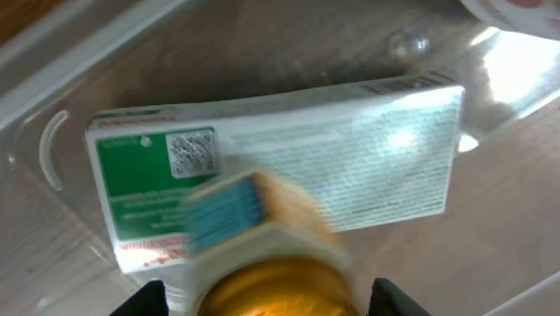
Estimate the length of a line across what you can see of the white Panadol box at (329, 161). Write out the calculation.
Real span ~ 11.9 cm
Endpoints: (99, 194), (457, 143)
Span in pixels = sqrt((457 - 99)**2 + (194 - 143)**2) = 362 px
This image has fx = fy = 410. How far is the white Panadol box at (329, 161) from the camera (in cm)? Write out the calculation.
Distance = focal length * real span / span in pixels = 410 * 11.9 / 362 = 13.5 cm
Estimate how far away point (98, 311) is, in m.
0.181
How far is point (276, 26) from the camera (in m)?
0.146
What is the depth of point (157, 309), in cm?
8.5
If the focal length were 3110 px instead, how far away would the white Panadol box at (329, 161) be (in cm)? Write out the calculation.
Distance = focal length * real span / span in pixels = 3110 * 11.9 / 362 = 102.2 cm
